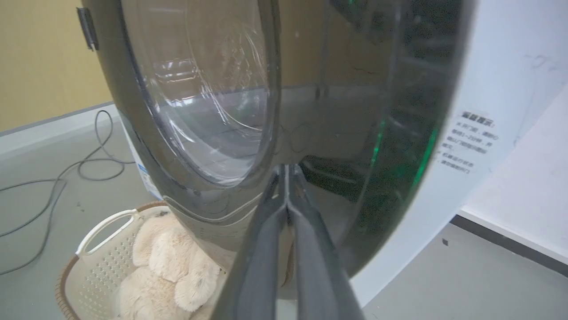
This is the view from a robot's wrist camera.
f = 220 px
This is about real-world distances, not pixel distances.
**Question:** How far is the spot at pixel 184,246 located from the spot at pixel 102,250?
**Answer:** 0.159 metres

**Question:** Is the spot at pixel 112,199 or is the spot at pixel 111,246 the farther one from the camera?
**Answer:** the spot at pixel 112,199

**Question:** depth from camera for the spot at pixel 184,246
**Answer:** 0.392 metres

**Question:** How far away does the spot at pixel 102,250 sit from the point where this was shot?
**Answer:** 0.393 metres

**Question:** The spot at pixel 451,246 is how far from the camera?
**Answer:** 0.667 metres

**Question:** distance camera the spot at pixel 60,289
**Answer:** 0.310 metres

**Question:** Tell me how far it is between the spot at pixel 112,199 and the spot at pixel 60,289.
**Answer:** 0.376 metres

